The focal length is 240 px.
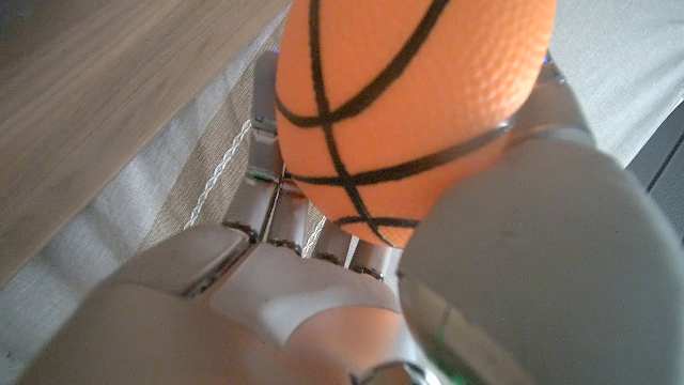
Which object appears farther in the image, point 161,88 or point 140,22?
point 161,88

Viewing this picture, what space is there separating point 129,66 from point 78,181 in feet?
0.386

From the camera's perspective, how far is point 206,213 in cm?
32.2

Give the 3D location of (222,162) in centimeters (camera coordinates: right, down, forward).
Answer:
(-16.7, -4.9, 32.4)

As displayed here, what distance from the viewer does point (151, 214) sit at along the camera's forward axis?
30.0cm

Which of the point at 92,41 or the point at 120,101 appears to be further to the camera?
the point at 120,101

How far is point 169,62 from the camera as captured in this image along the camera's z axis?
0.774 ft

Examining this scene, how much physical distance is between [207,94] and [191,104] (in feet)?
0.075

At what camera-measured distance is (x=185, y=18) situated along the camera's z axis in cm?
22.2

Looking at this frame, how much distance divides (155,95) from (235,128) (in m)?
0.093

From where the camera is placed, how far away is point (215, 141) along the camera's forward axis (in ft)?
1.048

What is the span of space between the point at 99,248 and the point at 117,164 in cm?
10.1

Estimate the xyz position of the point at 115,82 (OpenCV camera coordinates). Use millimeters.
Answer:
(-193, -92, 201)

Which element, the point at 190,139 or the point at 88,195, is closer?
the point at 88,195

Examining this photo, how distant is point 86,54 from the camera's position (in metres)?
0.169

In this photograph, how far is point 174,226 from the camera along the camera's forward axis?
1.019 ft

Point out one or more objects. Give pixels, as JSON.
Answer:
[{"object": "ball", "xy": [412, 102]}]

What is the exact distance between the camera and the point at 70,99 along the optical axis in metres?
0.177
